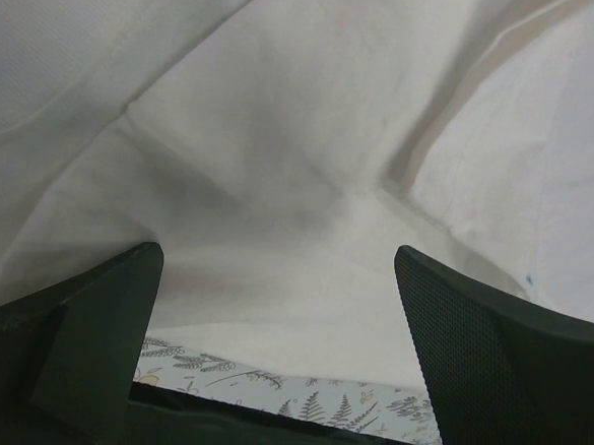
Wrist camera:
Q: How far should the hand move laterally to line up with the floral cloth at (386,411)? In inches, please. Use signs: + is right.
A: 3.6
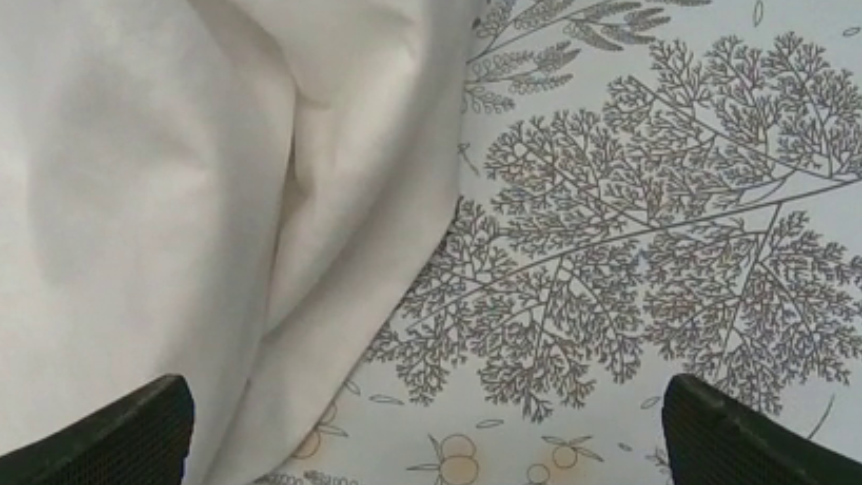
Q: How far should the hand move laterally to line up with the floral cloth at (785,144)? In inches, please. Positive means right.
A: 3.9
